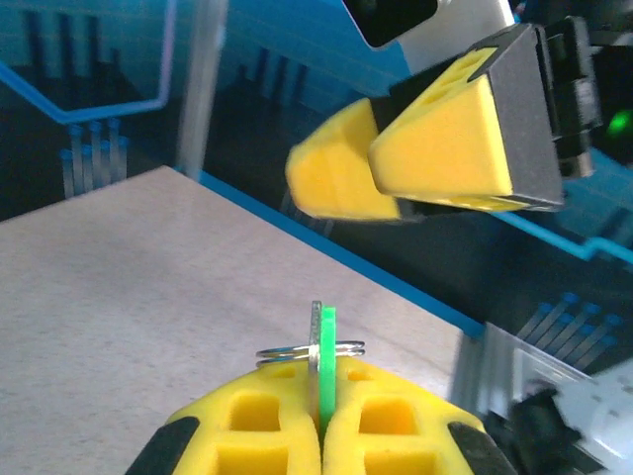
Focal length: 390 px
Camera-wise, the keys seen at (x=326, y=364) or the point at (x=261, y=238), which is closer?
The keys seen at (x=326, y=364).
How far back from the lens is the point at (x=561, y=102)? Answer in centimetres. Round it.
14 cm.
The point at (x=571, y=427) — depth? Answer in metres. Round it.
0.38 m.
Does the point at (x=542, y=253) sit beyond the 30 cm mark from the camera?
Yes.
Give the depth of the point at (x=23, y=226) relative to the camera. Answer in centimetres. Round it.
59 cm.
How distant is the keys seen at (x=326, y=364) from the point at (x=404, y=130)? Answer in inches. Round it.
3 in.
